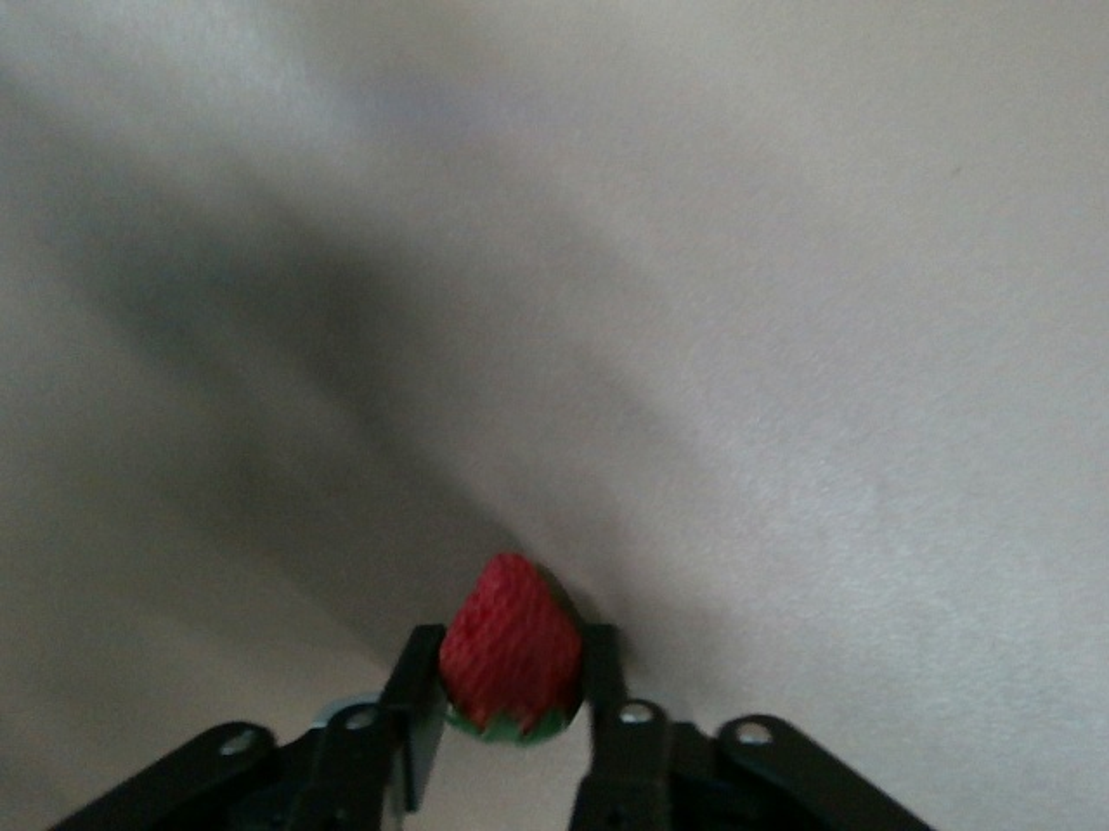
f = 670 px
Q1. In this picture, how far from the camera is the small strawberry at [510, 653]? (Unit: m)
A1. Around 0.132 meters

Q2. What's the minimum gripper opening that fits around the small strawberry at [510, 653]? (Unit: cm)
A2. Around 2.9 centimeters

